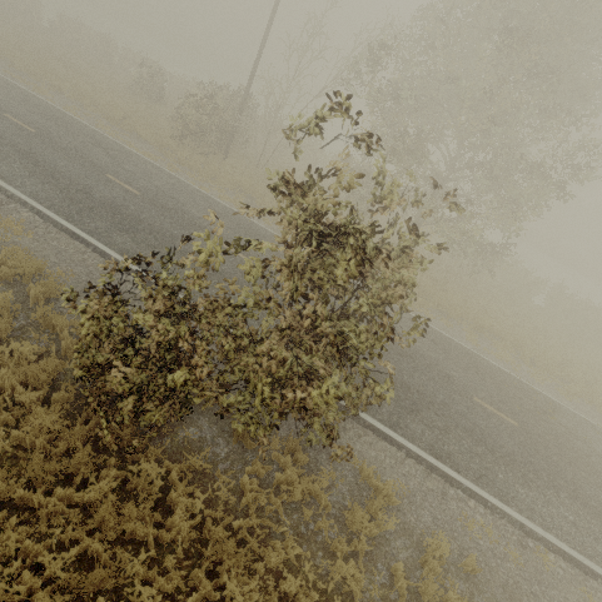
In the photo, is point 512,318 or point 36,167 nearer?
point 36,167

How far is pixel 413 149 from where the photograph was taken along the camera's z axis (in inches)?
719

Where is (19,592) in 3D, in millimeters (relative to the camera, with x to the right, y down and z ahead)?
(-3608, 3738, 5033)

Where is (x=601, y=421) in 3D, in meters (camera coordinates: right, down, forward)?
(11.77, 4.72, 15.67)

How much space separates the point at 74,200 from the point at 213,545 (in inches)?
432

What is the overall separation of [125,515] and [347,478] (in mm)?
4419

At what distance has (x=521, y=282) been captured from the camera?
992 inches

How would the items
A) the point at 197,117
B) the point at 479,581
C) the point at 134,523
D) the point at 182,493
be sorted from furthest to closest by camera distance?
1. the point at 197,117
2. the point at 479,581
3. the point at 182,493
4. the point at 134,523

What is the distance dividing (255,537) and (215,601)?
1132mm

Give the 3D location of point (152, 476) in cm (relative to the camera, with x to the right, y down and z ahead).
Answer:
(-247, 291, 656)

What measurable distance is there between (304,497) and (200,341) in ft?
12.7

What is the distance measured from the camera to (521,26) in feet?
45.1

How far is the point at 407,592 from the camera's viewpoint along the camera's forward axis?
6.64 metres

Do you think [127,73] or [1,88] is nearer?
[1,88]

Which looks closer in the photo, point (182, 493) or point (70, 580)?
point (70, 580)

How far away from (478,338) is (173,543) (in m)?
15.0

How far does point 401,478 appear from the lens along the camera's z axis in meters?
8.98

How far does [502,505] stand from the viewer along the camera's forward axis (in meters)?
9.38

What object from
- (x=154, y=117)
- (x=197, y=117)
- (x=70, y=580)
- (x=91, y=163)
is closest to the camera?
(x=70, y=580)

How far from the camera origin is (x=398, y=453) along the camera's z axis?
9.55 m

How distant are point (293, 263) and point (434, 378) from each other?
940 cm

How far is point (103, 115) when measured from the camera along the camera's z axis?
20844 mm

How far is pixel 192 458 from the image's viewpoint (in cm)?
739
